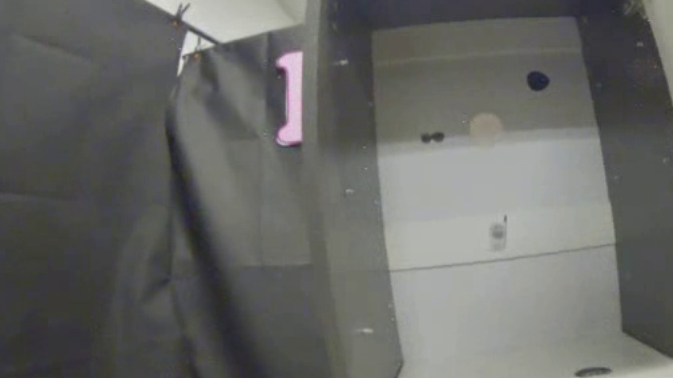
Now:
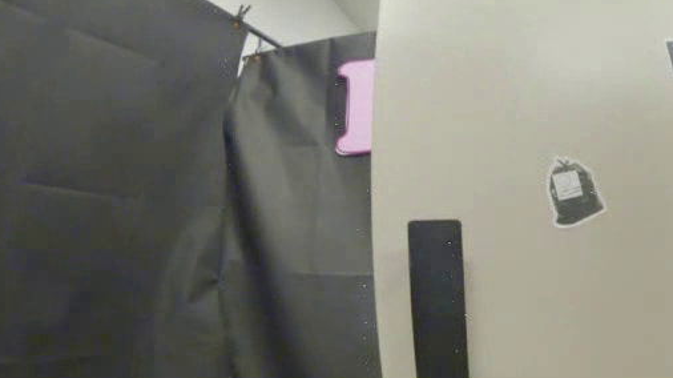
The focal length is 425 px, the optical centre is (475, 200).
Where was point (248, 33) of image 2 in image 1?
[187, 32]
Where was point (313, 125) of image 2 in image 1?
[254, 118]
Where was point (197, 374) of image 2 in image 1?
[159, 377]
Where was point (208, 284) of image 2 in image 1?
[160, 283]
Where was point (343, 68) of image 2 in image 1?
[281, 60]
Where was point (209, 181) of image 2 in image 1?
[155, 180]
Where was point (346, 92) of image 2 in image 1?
[285, 83]
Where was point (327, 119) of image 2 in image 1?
[268, 111]
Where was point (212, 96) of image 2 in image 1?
[153, 95]
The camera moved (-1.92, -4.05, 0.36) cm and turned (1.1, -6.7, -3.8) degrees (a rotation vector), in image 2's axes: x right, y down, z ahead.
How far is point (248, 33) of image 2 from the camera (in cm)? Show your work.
In image 1: (187, 32)
Lens distortion: too large to triangulate
Depth ≈ 127.3 cm
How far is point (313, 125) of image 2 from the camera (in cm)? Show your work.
In image 1: (254, 118)
Lens distortion: too large to triangulate
Depth ≈ 117.7 cm
